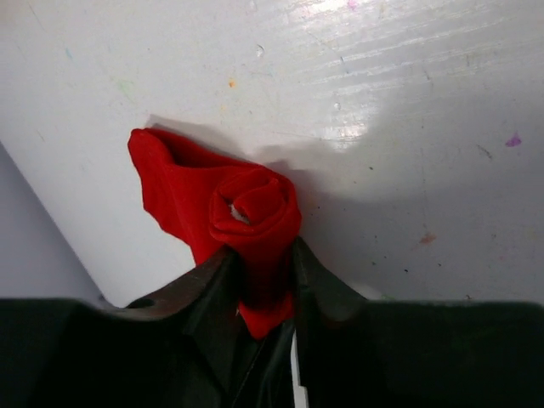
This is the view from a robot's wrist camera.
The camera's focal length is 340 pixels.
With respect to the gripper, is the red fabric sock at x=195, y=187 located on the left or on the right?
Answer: left
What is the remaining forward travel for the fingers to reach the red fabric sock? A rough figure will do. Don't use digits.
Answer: two centimetres
